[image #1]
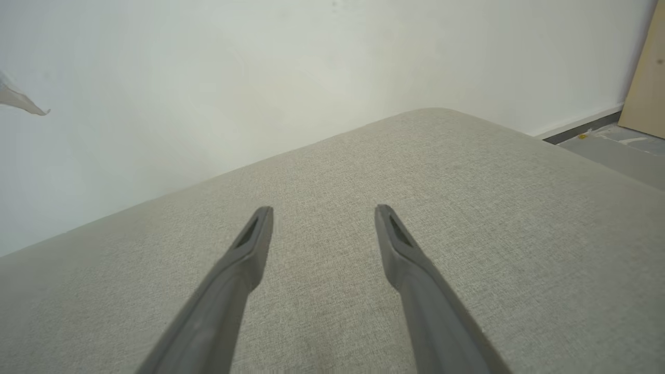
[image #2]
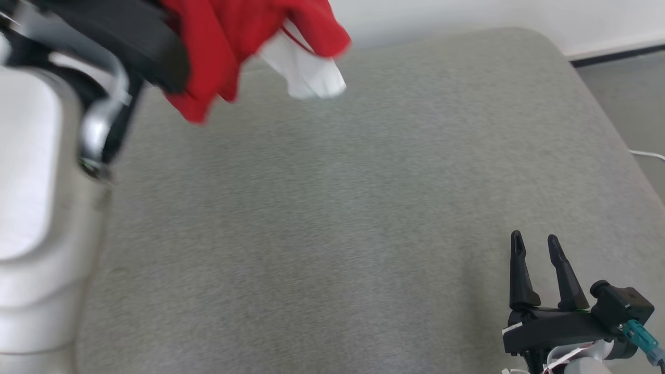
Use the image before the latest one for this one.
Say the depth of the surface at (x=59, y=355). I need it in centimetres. I'd estimate 19.5 centimetres.
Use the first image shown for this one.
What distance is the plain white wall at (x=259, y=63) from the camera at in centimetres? Looks like 52.0 centimetres.
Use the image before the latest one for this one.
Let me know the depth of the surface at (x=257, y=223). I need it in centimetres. 9.7 centimetres, roughly.
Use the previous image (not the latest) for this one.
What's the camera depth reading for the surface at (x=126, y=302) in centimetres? Its depth is about 22.4 centimetres.
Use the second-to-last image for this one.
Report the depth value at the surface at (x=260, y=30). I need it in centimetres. The camera is 49.3 centimetres from the surface at (x=260, y=30).
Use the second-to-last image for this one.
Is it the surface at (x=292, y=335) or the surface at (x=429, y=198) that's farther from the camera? The surface at (x=429, y=198) is deeper.
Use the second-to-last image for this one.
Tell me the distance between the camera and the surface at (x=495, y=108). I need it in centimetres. About 67.4 centimetres from the camera.
